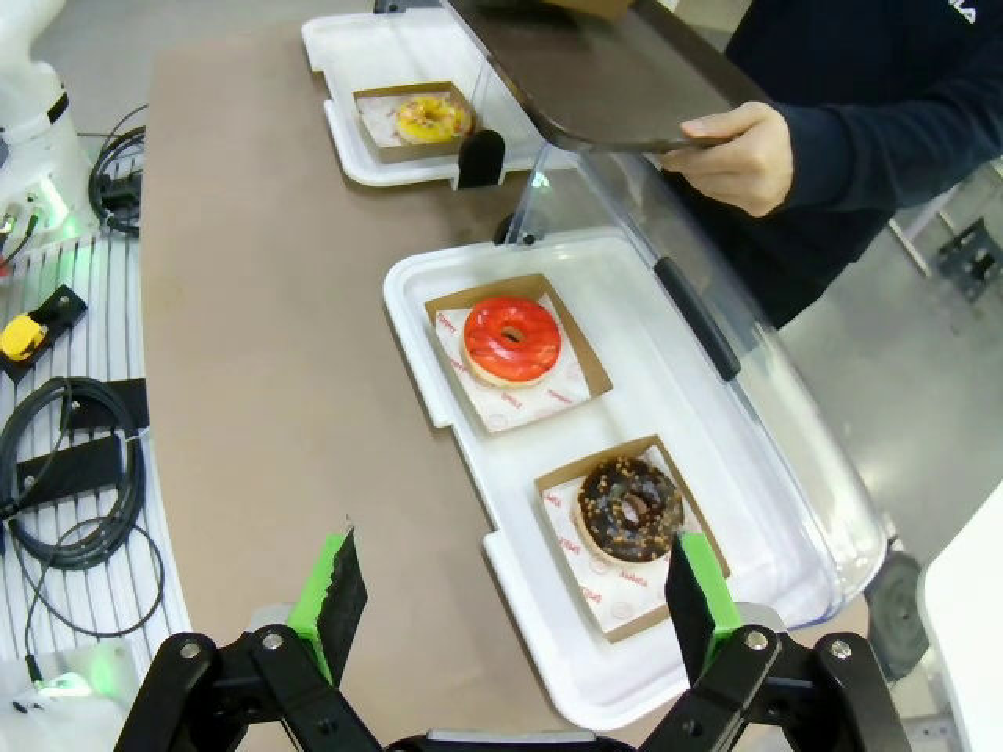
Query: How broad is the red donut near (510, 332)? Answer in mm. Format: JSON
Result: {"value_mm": 87}
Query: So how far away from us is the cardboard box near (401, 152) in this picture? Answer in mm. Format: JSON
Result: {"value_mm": 614}
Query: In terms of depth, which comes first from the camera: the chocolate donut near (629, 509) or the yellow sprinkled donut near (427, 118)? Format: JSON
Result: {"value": "chocolate donut"}
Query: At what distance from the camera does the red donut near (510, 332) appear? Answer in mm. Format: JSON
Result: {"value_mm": 510}
